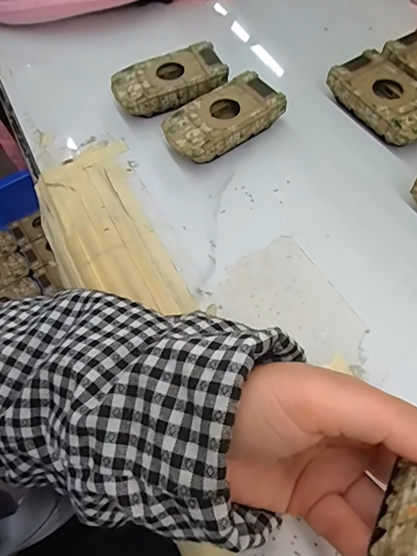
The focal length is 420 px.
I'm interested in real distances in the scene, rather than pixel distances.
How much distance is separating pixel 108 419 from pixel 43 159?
0.873 feet

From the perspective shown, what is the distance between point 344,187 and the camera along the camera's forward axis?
32.7 cm

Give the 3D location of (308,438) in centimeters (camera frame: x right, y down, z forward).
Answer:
(3.8, 6.1, 16.2)

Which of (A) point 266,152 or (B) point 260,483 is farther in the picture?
(A) point 266,152

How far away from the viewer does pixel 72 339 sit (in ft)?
0.726

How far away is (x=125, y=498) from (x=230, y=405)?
0.206 ft

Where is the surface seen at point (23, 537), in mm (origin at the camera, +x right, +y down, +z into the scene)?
(-111, 156, 256)

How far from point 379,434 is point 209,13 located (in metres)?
0.487

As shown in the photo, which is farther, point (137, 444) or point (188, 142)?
point (188, 142)

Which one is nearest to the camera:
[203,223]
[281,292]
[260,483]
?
[260,483]

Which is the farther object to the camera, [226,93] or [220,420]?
[226,93]

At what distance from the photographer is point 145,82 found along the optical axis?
36.4 cm

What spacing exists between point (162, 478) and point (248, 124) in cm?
26.8

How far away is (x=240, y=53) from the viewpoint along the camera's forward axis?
19.82 inches

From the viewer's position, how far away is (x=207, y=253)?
307mm

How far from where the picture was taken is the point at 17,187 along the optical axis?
2.132ft

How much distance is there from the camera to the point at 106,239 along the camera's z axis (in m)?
0.307

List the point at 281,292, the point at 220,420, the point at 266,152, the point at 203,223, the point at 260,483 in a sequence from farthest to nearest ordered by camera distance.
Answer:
the point at 266,152
the point at 203,223
the point at 281,292
the point at 260,483
the point at 220,420

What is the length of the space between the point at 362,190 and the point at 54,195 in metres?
0.242

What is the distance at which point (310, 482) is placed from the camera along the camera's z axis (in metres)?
0.191

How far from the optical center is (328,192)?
32.6 centimetres

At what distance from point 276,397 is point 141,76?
0.316m

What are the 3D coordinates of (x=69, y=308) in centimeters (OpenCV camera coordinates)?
(-8.4, 1.8, 25.7)
